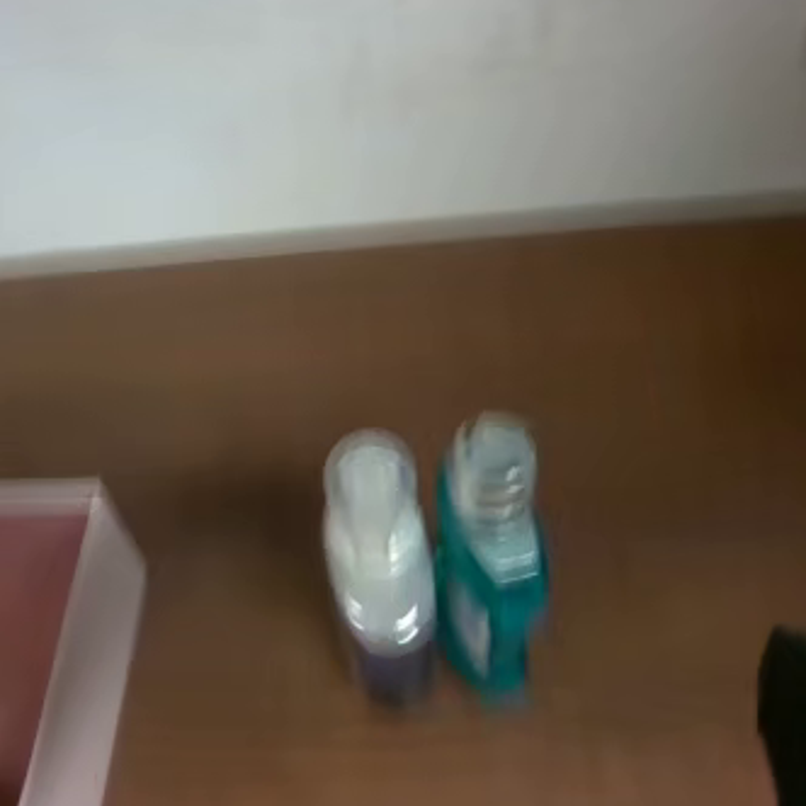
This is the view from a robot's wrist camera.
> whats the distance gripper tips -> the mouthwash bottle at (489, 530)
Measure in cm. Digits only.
22.7
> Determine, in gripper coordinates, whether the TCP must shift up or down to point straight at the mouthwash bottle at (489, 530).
down
